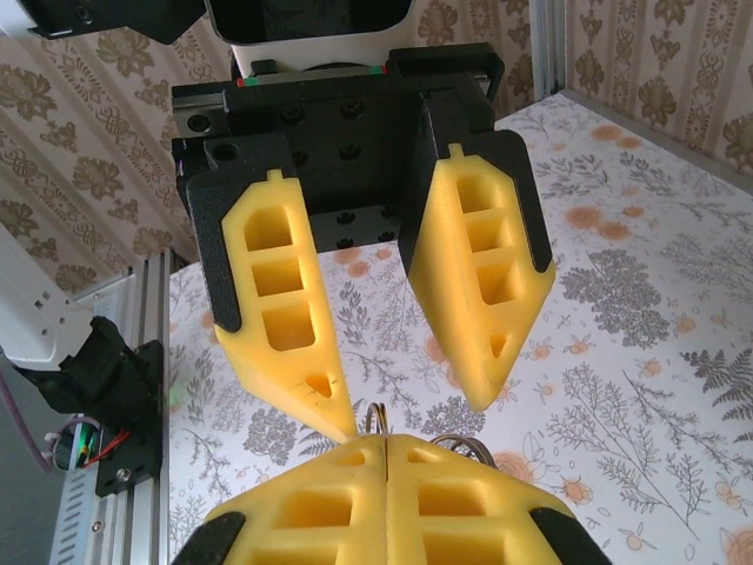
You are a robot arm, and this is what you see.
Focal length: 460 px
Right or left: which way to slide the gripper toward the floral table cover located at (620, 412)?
right
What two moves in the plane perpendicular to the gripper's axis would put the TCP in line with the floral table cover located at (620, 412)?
0.207 m to the right, then 0.195 m down
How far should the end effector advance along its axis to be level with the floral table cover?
0.236 m
